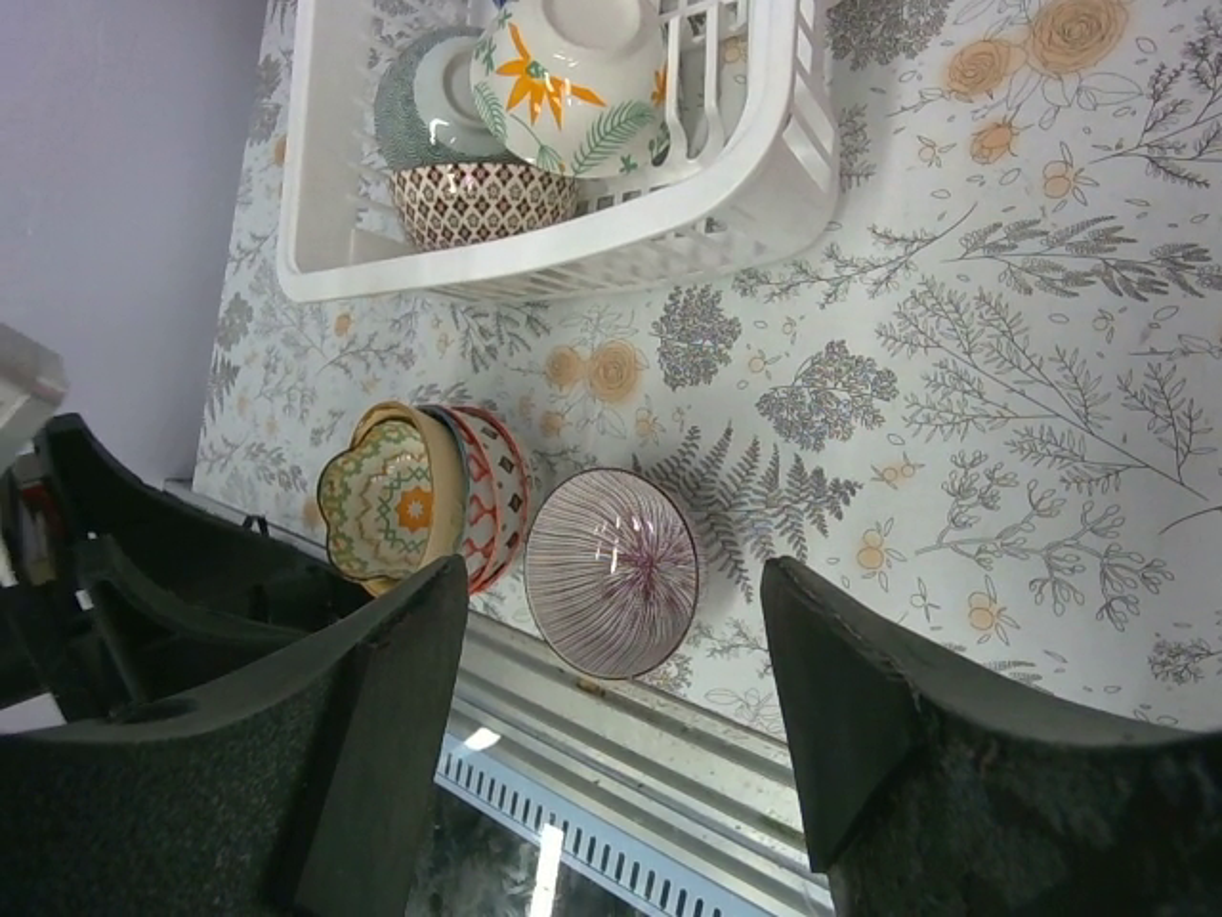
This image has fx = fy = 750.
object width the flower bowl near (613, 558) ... 101 millimetres
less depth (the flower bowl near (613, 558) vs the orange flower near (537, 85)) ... The orange flower
